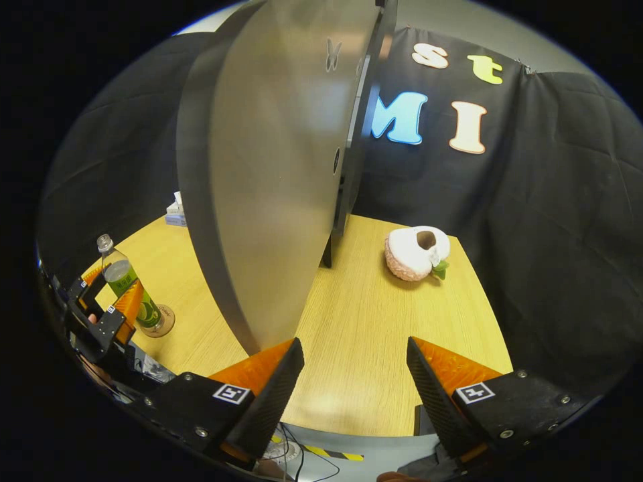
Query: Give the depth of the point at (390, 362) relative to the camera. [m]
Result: 0.282 metres.
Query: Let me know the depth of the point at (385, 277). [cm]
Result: 47.4 centimetres.
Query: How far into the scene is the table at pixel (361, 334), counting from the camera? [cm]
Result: 33.6 centimetres.
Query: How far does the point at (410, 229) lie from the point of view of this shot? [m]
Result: 0.505 metres.
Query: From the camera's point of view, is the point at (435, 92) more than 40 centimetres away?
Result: Yes.
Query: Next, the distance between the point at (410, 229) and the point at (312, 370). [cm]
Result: 42.5 centimetres.
